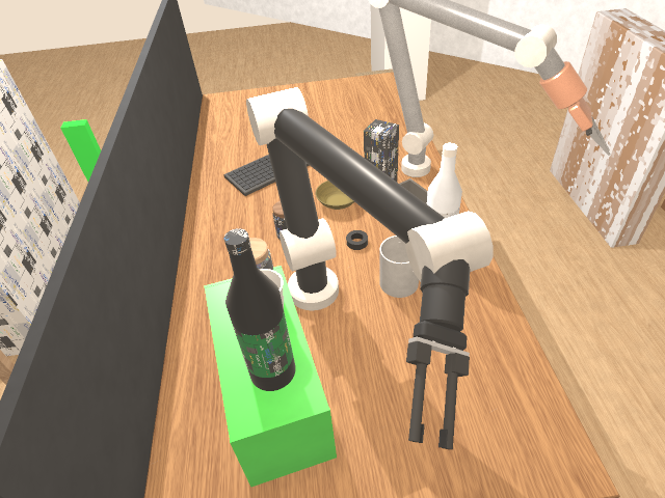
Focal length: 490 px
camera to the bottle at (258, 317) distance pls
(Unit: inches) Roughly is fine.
It's about 26 inches away.

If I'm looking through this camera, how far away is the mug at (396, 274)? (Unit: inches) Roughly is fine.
It's roughly 42 inches from the lens.

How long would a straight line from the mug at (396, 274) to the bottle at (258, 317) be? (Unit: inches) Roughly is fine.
Roughly 19 inches in a straight line.

